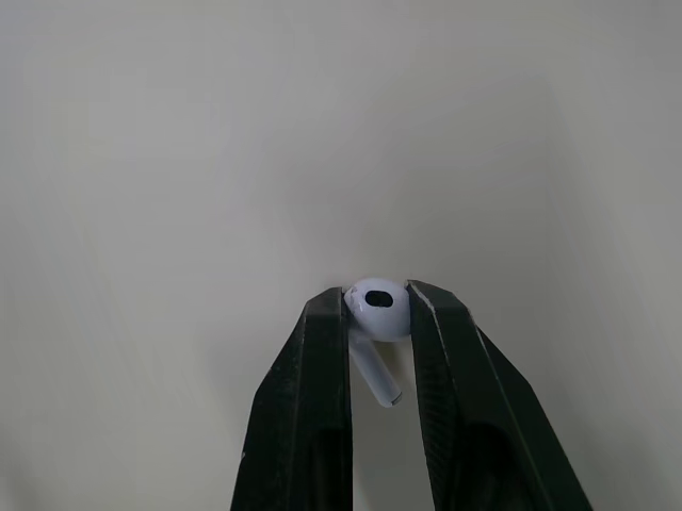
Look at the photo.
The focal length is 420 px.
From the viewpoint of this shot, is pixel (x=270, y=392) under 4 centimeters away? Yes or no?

no

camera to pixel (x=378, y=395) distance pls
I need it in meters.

0.10 meters

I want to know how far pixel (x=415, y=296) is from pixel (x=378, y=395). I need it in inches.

1 inch

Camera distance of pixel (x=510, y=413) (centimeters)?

6 centimeters

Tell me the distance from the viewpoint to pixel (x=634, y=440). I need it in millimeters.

104 millimeters

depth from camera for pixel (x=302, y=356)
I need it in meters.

0.07 meters

